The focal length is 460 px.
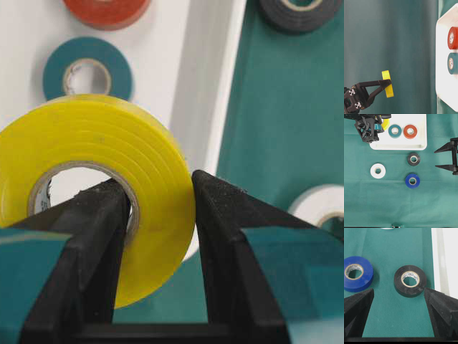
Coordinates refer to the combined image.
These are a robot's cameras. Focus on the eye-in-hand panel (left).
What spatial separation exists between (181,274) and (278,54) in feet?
0.663

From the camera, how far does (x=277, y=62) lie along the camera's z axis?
1.248 ft

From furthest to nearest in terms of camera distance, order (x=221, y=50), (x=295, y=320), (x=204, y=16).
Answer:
1. (x=204, y=16)
2. (x=221, y=50)
3. (x=295, y=320)

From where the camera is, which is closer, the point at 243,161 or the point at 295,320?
the point at 295,320

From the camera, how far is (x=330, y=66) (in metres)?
0.380

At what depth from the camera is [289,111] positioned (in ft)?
1.255

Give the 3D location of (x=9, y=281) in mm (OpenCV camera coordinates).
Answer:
(-32, 21, 88)

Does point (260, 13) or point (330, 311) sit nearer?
point (330, 311)

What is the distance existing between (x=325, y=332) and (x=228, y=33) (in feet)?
0.950

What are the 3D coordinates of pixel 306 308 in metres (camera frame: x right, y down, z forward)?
(0.023, 0.024, 0.080)

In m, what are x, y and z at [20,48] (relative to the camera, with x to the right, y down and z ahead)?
(-0.127, -0.104, 0.377)

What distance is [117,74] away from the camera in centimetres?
35.8

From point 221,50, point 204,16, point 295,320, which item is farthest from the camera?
point 204,16

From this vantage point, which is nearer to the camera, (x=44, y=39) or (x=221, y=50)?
(x=221, y=50)

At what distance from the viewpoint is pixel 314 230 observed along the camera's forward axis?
0.108 meters

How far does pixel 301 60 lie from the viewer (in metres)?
0.380

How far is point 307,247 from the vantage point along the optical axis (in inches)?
3.98

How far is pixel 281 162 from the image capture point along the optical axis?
15.17 inches

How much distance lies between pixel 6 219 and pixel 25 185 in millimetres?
45

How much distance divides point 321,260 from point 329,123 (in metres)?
0.309

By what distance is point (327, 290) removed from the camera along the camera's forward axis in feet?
0.288

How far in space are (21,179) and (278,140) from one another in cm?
27.0
